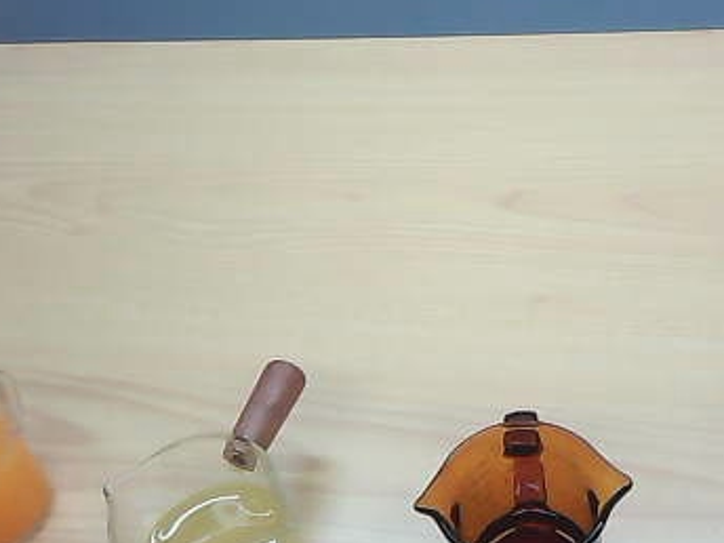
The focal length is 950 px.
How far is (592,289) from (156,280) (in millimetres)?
238

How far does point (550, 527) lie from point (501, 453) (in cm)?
3.7

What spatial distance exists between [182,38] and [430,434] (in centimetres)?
45.8

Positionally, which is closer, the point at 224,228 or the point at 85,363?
the point at 85,363

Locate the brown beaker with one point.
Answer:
[527, 531]

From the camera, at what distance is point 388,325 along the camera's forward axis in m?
0.477

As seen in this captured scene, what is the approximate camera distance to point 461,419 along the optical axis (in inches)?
16.66

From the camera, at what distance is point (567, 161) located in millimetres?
552

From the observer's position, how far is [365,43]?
708 millimetres

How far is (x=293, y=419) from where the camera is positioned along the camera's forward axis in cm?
44.4

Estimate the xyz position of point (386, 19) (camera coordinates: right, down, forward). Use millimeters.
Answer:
(18, -184, 697)

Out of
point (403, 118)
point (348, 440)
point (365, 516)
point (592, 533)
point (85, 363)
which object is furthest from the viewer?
point (403, 118)

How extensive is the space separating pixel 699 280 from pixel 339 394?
0.184 m

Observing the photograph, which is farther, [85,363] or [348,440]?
[85,363]

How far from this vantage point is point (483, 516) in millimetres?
347

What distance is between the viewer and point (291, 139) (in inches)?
24.64

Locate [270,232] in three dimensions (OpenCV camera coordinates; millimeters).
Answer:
(-52, -22, 555)

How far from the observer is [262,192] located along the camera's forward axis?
58.6 centimetres
